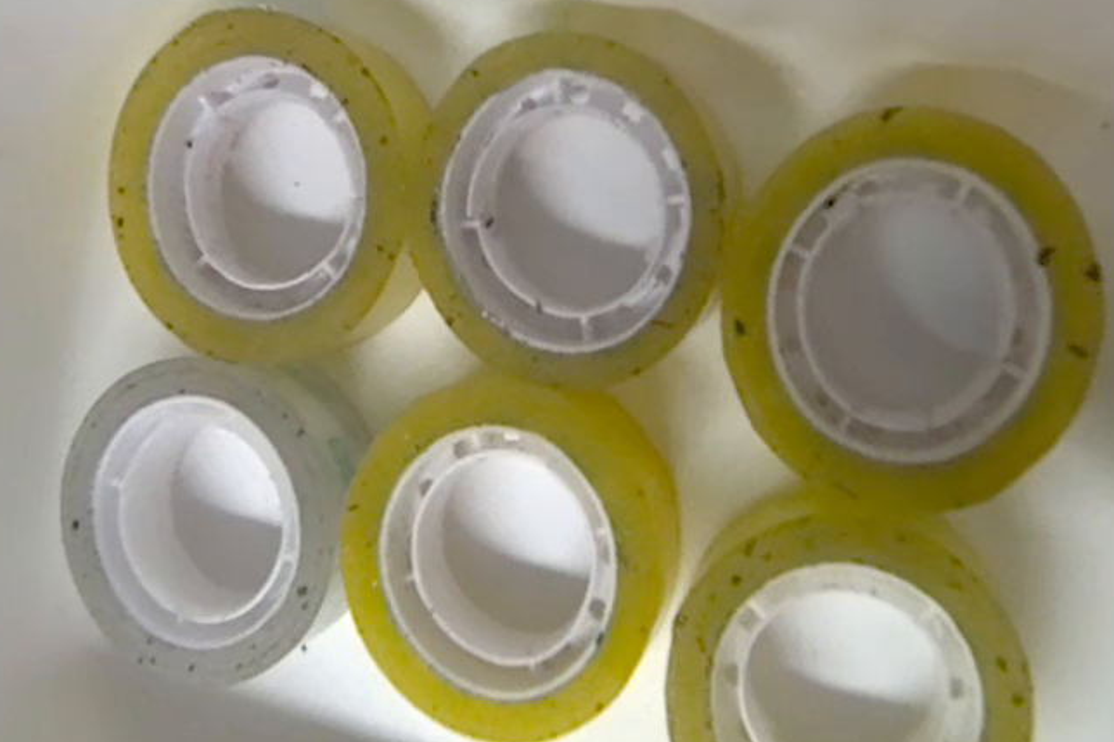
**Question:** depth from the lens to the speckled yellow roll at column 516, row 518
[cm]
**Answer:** 18.0 cm

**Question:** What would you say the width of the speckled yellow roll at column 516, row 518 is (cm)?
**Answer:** 4.8 cm

